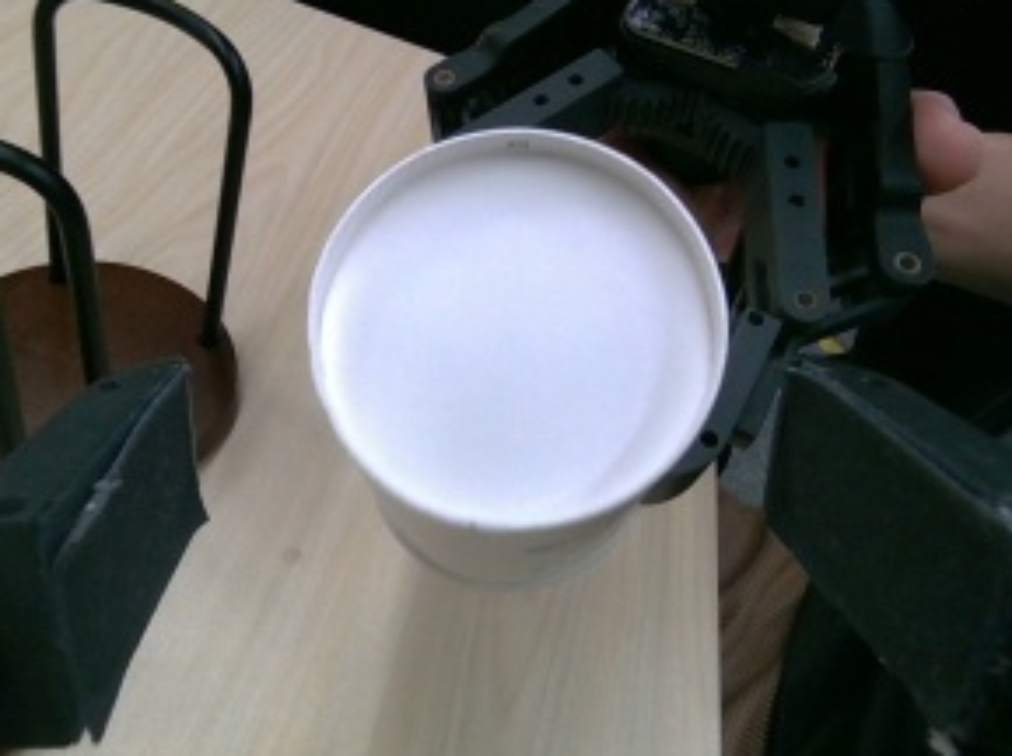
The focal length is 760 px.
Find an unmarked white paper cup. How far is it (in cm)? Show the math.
Location: (520, 323)
Opposite edges: (347, 443), (704, 249)
Apparent size = √((704 - 347)² + (443 - 249)²) = 406 px
True size ≈ 5.1 cm
Depth = focal length × true size / apparent size = 760 × 5.1 / 406 = 9.5 cm
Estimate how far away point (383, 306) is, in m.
0.101
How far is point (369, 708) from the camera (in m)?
0.223
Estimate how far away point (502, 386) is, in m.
0.096
